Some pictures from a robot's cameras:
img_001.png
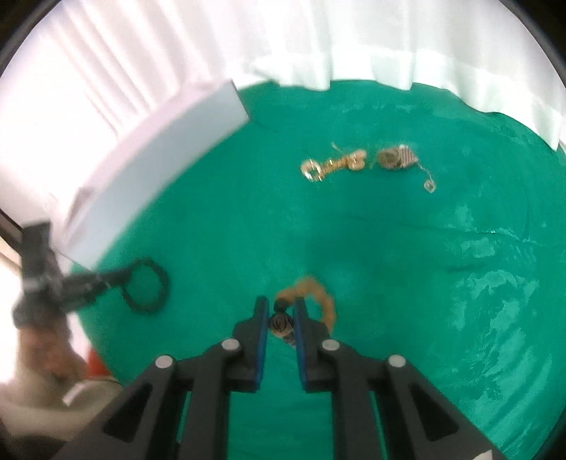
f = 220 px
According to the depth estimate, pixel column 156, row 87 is 55.6 centimetres from the camera.
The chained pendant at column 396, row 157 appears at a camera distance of 21.5 centimetres.
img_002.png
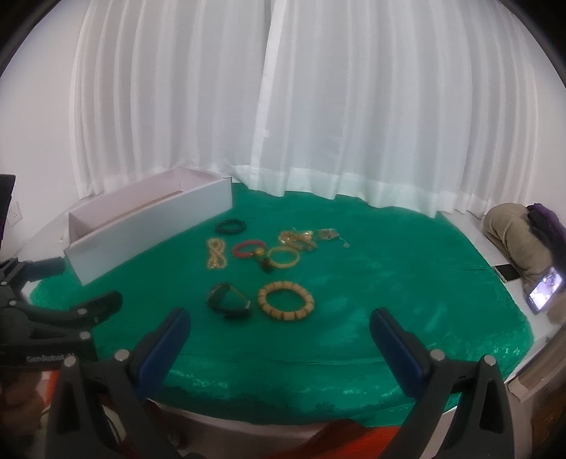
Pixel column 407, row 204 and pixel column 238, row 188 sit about 62.5 centimetres from each other.
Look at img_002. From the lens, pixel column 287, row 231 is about 51.5 centimetres away.
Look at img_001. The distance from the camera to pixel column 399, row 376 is 5.4 centimetres.
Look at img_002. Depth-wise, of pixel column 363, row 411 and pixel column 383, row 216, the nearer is pixel column 363, row 411.
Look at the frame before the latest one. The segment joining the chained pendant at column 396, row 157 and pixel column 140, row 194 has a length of 42.4 centimetres.
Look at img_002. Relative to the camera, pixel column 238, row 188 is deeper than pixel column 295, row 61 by 27.9 centimetres.
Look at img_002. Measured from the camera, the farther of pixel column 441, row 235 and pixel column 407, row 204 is pixel column 407, row 204.
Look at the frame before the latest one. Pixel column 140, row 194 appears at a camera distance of 35.0 centimetres.
